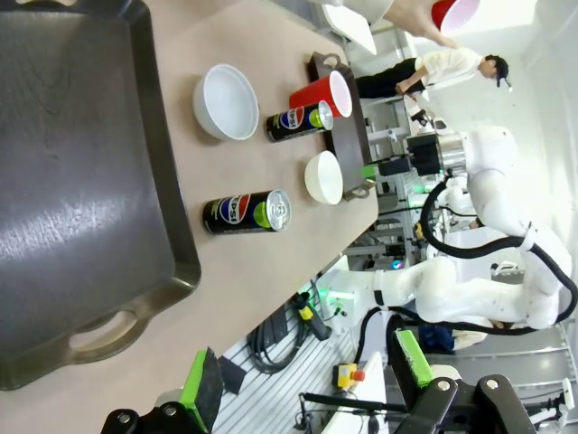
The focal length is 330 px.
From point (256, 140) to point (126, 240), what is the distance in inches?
11.92

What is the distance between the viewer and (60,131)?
266 millimetres

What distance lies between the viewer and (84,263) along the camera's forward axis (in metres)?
0.285

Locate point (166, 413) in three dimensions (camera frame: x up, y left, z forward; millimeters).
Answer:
(-56, 36, 80)

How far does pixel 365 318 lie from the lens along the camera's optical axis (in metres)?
1.144

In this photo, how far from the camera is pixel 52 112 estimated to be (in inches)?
10.13

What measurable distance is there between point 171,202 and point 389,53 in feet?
13.068

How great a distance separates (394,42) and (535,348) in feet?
13.717

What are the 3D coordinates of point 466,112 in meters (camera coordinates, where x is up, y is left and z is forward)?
(1.523, -2.477, 3.928)

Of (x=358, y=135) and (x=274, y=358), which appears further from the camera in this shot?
(x=358, y=135)

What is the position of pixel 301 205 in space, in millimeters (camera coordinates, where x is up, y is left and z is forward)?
(33, -26, 668)

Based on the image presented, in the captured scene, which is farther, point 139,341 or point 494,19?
point 494,19

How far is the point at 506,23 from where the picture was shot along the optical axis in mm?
2875

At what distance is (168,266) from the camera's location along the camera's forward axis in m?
0.380

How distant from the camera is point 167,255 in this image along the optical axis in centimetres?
37.9

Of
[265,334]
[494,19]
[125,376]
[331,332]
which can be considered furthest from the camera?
[494,19]

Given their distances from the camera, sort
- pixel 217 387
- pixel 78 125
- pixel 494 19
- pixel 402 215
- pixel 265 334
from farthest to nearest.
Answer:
pixel 494 19, pixel 402 215, pixel 265 334, pixel 78 125, pixel 217 387

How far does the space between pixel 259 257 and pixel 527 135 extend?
4.614 meters

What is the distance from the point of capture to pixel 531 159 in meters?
3.565

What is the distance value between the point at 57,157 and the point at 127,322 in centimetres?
18.9

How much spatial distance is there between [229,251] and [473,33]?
433.5 centimetres

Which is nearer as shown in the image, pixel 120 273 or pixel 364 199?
pixel 120 273

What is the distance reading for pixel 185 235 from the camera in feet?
1.249
